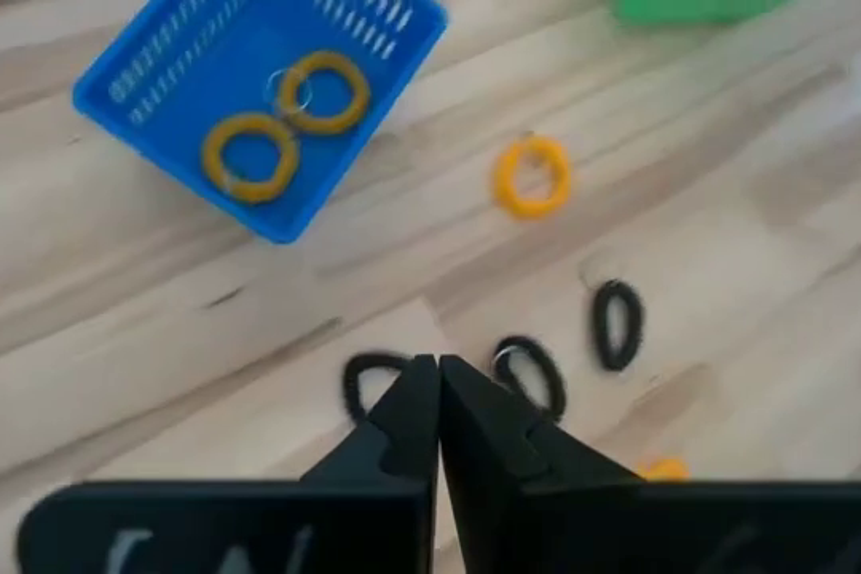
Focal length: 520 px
How far is the black keychain @ 617,356 from where the fingertips are (centimetres)?
Answer:
26.7 cm
How far is the blue basket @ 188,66 from where the fingertips are (centimetres)?
Answer:
24.7 cm
